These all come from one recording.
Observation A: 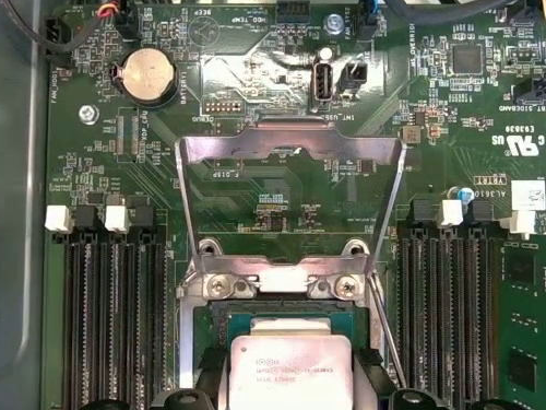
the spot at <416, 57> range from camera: 168 millimetres.
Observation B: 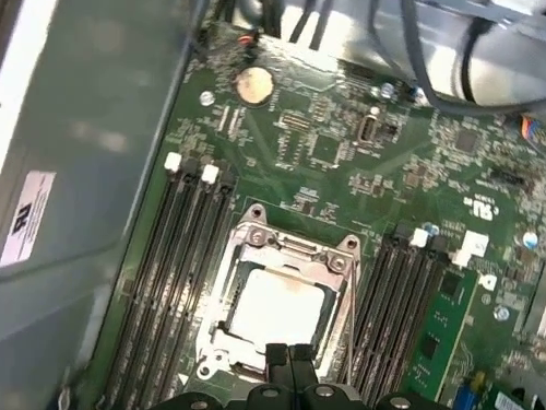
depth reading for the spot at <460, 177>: 244 millimetres.
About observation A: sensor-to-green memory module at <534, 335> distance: 141 millimetres.
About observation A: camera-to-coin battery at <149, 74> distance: 159 millimetres.
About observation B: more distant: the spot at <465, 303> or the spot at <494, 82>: The spot at <494, 82>.
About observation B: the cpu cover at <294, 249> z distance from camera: 238 millimetres.
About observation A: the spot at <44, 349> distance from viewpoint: 160 millimetres.
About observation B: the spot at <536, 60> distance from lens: 257 millimetres.
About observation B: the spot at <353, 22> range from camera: 256 millimetres.
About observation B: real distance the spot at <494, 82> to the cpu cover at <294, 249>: 154 millimetres.
